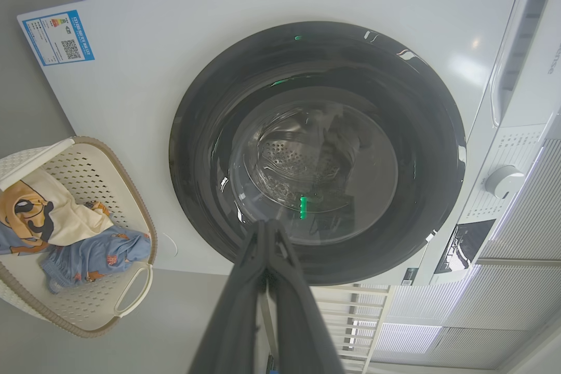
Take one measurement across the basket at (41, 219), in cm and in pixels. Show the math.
Physical span ≈ 29.0 cm
Endpoints: (0, 160), (114, 325)
Span in the image = √((114 - 0)² + (325 - 160)²) = 201 px
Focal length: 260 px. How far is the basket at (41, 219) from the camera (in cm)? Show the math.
Depth = focal length · physical span / span in the image = 260 · 29.0 / 201 = 37.5 cm
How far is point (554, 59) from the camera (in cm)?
30.5
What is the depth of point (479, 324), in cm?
196.3
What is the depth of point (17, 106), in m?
0.381
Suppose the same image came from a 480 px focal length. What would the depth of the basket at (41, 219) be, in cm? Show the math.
Depth = focal length · physical span / span in the image = 480 · 29.0 / 201 = 69.3 cm
